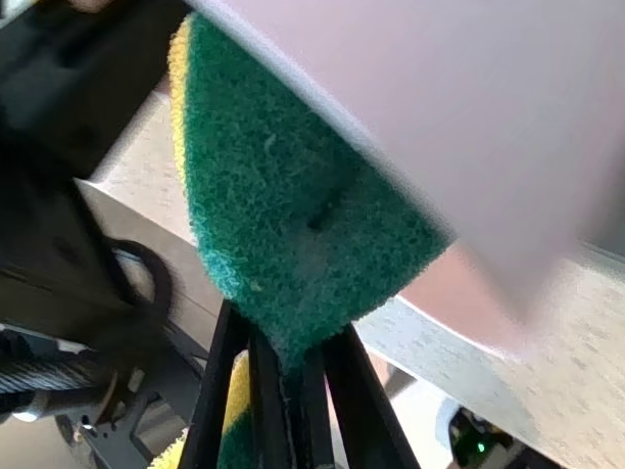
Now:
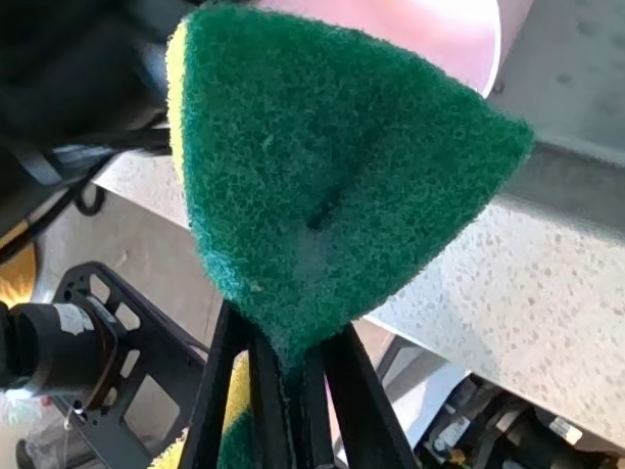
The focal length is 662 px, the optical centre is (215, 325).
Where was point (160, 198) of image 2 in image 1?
[156, 207]
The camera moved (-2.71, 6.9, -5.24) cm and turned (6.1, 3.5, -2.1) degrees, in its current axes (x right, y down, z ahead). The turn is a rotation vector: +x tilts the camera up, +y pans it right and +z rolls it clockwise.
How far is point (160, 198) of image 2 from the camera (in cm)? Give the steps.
Same point in image 1: (156, 207)
Lens distortion: small
Without the rotation = (156, 207) rotated by (-6.1, -3.5, 2.1) degrees = (119, 275)
Shift in y = 275 - 198 = 77 px
Pixels from centre = 275 - 325 = -50 px
Depth = (focal length · move down - pixels from centre · move ahead) / shift = (662 · 6.9 - (-50) · (-5.24)) / 77 = (4567.8 - 262) / 77 = 4305.8 / 77 = 55.9 cm
